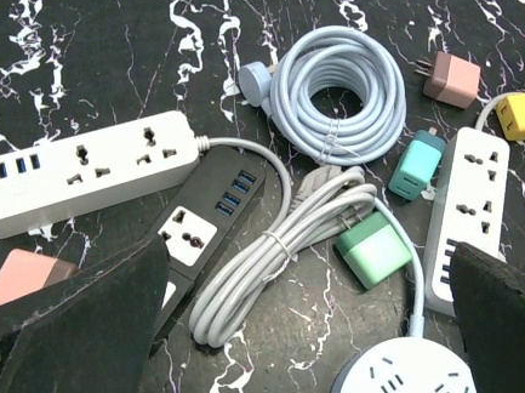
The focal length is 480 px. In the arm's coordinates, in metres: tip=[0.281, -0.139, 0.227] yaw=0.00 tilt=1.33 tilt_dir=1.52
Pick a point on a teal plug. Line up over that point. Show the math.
Teal plug: at (420, 161)
Going straight down, the gripper lands at: (254, 348)
Offset right in the image ≈ 0.120 m
Offset up in the image ≈ 0.141 m
Image right, in the arm's axes = (cos(yaw), sin(yaw)) = (cos(0.00), sin(0.00)) = (1.000, 0.000)
Image up, in the arm's axes = (-sin(yaw), cos(yaw)) = (0.000, 1.000)
Move = offset right · image right + offset up · image up = 0.120 · (1.000, 0.000) + 0.141 · (0.000, 1.000) = (0.120, 0.141) m
New position = tip + move = (0.281, -0.139) + (0.120, 0.141) = (0.401, 0.002) m
Distance to move = √(0.120² + 0.141²) = 0.185 m
Already lined up (within 0.02 m)? 0.185 ≥ 0.02, so no
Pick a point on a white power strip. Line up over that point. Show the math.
White power strip: at (23, 189)
Going straight down, the gripper lands at: (254, 348)
Offset right in the image ≈ -0.168 m
Offset up in the image ≈ 0.095 m
Image right, in the arm's axes = (cos(yaw), sin(yaw)) = (cos(0.00), sin(0.00)) = (1.000, 0.000)
Image up, in the arm's axes = (-sin(yaw), cos(yaw)) = (0.000, 1.000)
Move = offset right · image right + offset up · image up = -0.168 · (1.000, 0.000) + 0.095 · (0.000, 1.000) = (-0.168, 0.095) m
New position = tip + move = (0.281, -0.139) + (-0.168, 0.095) = (0.113, -0.044) m
Distance to move = √((-0.168)² + 0.095²) = 0.193 m
Already lined up (within 0.02 m)? 0.193 ≥ 0.02, so no
